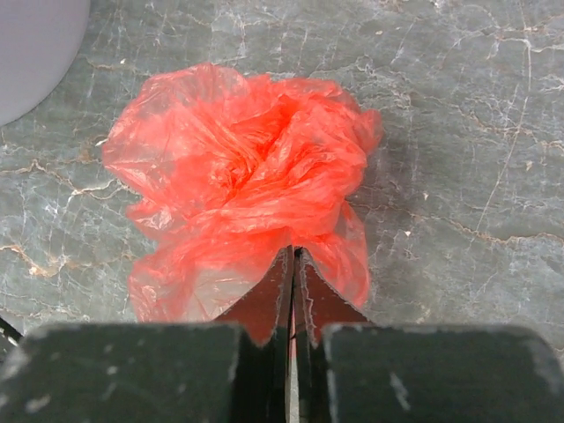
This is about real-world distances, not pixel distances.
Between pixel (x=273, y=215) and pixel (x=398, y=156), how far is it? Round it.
approximately 11 cm
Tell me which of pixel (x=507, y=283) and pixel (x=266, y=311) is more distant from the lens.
pixel (x=507, y=283)
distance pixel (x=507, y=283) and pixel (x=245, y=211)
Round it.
approximately 15 cm
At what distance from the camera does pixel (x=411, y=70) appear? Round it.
approximately 23 cm
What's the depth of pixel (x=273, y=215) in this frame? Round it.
approximately 16 cm
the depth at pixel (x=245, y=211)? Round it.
approximately 16 cm
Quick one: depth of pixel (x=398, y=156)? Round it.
approximately 23 cm
